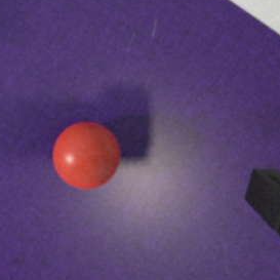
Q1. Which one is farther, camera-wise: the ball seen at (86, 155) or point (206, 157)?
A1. Point (206, 157)

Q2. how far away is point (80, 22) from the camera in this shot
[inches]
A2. 6.9 in

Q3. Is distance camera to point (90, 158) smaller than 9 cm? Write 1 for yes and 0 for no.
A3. 0

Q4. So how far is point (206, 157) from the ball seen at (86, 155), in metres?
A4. 0.087 m

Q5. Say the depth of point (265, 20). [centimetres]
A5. 20.3 cm

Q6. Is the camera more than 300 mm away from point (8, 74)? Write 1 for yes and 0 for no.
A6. 0

